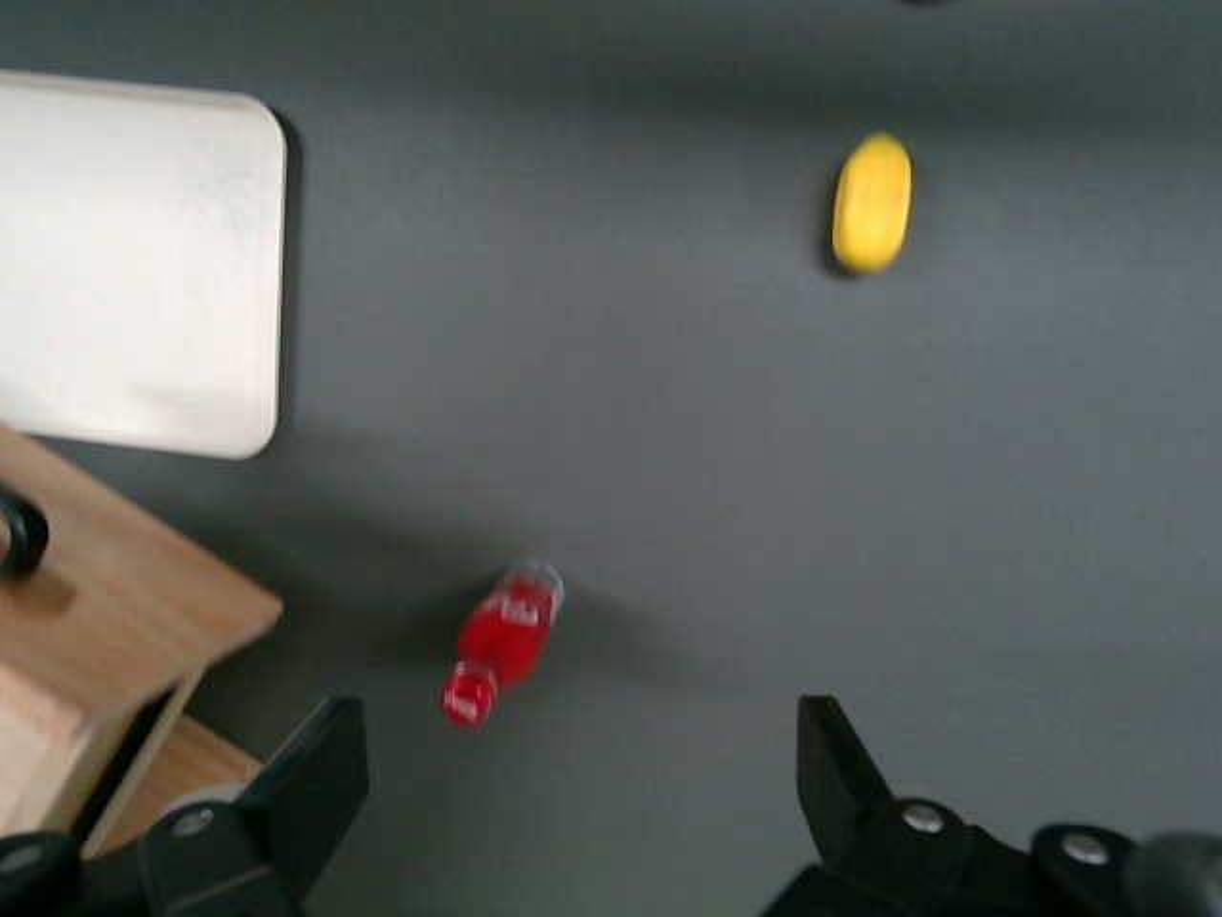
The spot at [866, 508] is 0.0 centimetres above the table.
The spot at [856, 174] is 3.4 centimetres above the table.
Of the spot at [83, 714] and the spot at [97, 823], the spot at [83, 714] is higher.
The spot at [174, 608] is 22.9 centimetres above the table.
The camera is 56.6 centimetres above the table.
